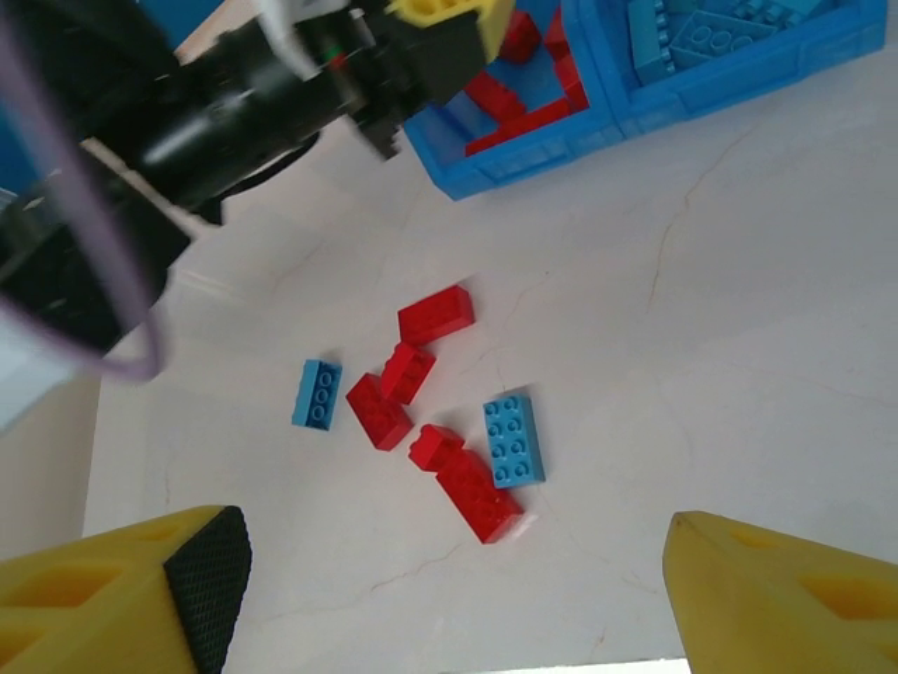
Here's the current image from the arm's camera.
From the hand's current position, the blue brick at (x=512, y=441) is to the right.
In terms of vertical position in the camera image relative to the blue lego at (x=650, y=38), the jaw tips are further down.
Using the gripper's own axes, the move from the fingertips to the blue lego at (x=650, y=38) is 14.5 cm to the right, 8.8 cm up and 39.1 cm forward.
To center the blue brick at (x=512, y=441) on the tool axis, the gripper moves 4.3 cm to the right and 17.1 cm down.
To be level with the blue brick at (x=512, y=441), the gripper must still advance 24.9 cm.
